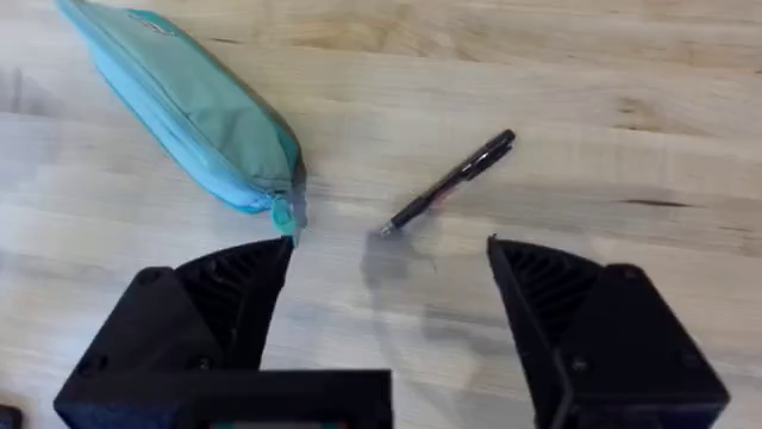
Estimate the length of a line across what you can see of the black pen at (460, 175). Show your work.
Real size ≈ 14.1 cm
Opposite edges: (382, 234), (515, 135)
Apparent size = √((515 - 382)² + (234 - 135)²) = 166 px
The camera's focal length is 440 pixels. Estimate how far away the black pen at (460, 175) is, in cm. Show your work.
Depth = focal length × real size / apparent size = 440 × 14.1 / 166 = 37.4 cm
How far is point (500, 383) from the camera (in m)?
0.371
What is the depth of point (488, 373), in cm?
37.2
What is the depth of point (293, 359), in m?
0.394
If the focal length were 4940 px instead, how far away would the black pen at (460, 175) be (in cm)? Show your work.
Depth = focal length × real size / apparent size = 4940 × 14.1 / 166 = 419.6 cm
